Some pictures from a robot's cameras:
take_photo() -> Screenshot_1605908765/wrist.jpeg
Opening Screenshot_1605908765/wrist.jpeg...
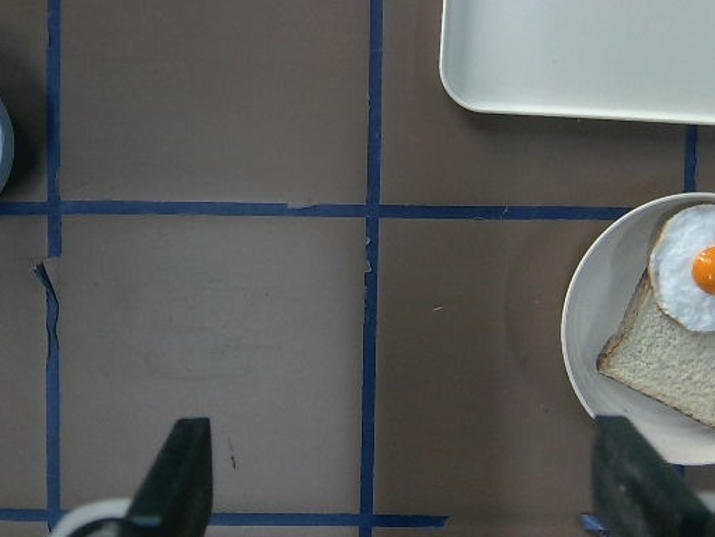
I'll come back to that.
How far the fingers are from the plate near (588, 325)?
Approximately 369 mm.
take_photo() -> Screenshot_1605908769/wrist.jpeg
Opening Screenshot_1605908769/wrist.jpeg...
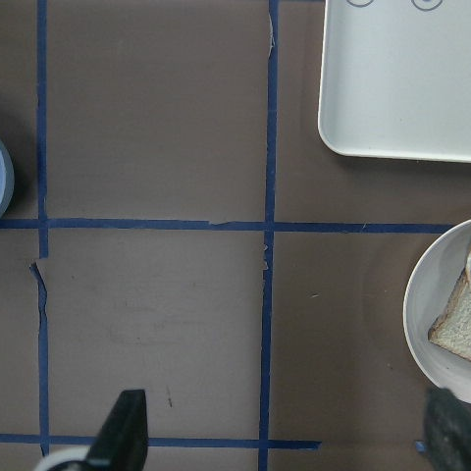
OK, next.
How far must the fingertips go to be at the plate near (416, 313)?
That's about 355 mm.
